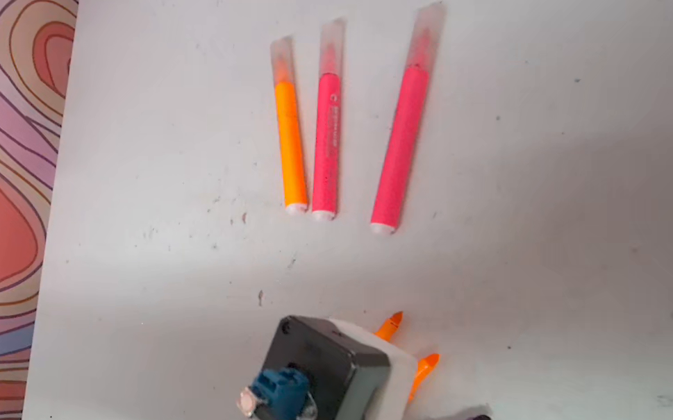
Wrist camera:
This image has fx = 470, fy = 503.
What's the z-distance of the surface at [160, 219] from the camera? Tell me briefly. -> It's roughly 42.2 centimeters from the lens.
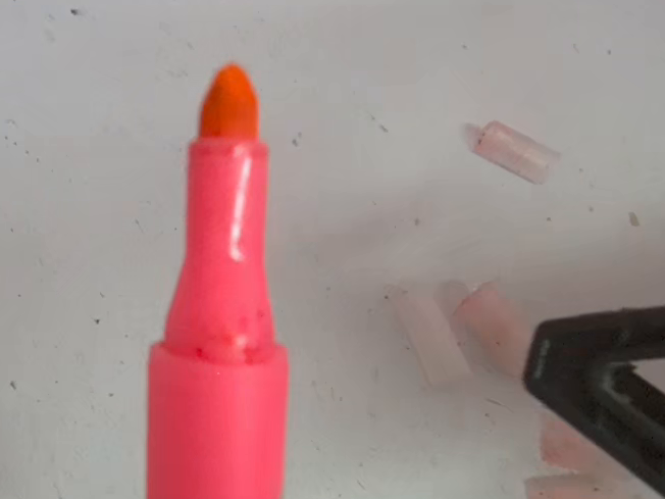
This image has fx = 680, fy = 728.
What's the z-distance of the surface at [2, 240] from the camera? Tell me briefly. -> It's roughly 22.3 centimeters from the lens.
